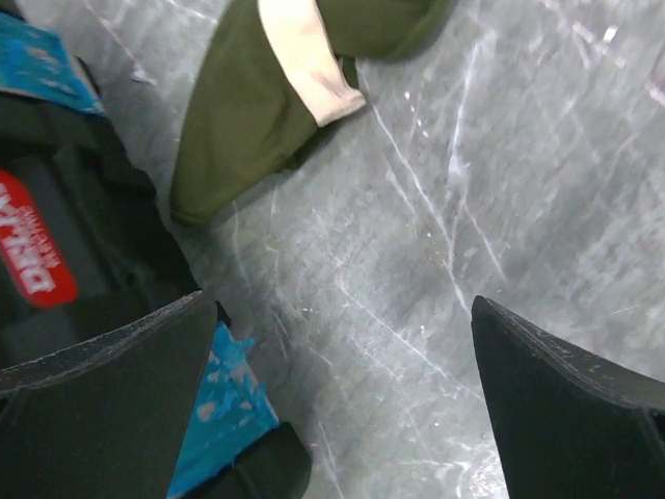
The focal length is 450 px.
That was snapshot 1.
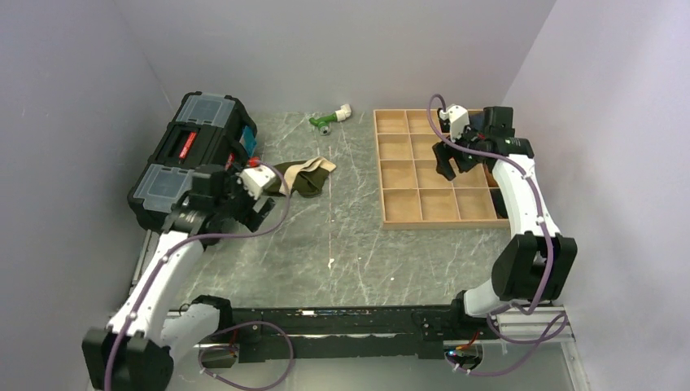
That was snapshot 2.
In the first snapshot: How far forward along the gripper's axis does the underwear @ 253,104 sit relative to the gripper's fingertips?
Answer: The underwear @ 253,104 is 7.3in ahead.
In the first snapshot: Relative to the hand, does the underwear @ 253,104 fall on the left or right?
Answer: Left, no doubt.
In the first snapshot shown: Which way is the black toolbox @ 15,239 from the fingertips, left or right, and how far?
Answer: Around 6.0in left.
